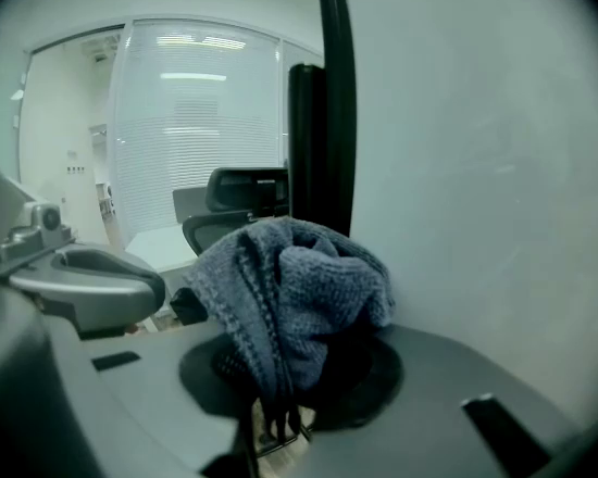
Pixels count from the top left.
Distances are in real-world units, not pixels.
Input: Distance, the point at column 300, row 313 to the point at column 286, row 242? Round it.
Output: about 3 cm
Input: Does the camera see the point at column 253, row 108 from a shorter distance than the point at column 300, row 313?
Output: nope
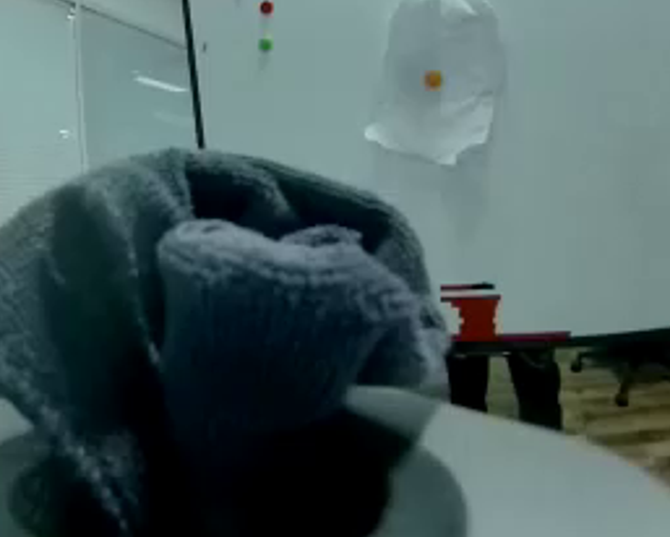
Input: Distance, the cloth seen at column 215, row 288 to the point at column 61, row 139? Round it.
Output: about 225 cm
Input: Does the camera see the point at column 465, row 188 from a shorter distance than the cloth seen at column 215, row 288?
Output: nope
